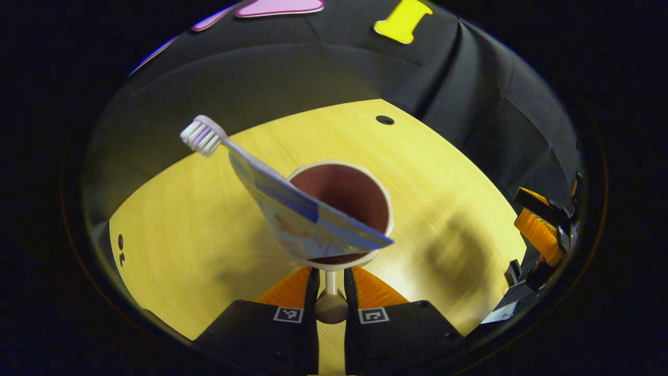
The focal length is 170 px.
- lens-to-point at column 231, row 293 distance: 159 mm
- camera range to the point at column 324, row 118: 375 mm
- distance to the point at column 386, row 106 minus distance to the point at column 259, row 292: 286 mm
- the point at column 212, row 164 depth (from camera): 271 mm
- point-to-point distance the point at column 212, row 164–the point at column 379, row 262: 363 mm
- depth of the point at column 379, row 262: 212 mm
